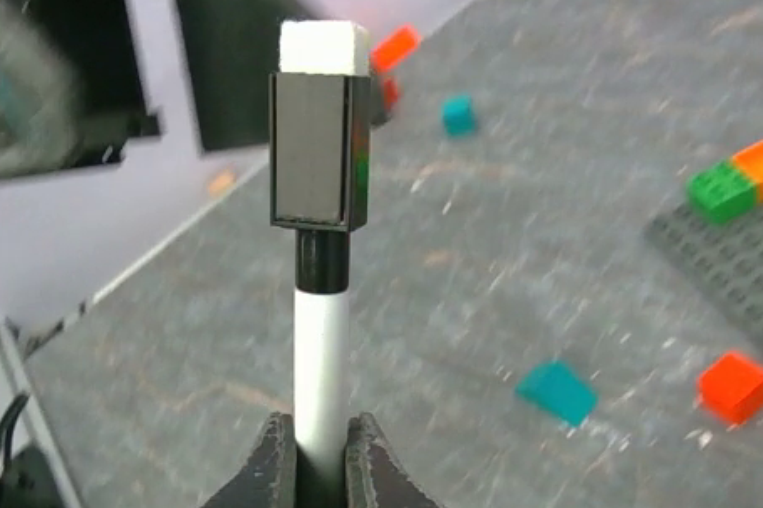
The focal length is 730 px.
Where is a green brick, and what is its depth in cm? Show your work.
Pixel: (720, 188)
Endpoints: (709, 169), (734, 216)
Span in pixels = √((734 - 709)² + (216 - 169)²) = 53 px
Real span ≈ 3.6 cm
Depth = focal length · real span / span in pixels = 730 · 3.6 / 53 = 49.6 cm
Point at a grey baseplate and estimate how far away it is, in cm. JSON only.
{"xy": [758, 264], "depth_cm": 44.0}
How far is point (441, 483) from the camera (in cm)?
44.7
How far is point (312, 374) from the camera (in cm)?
12.0
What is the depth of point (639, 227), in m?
0.506
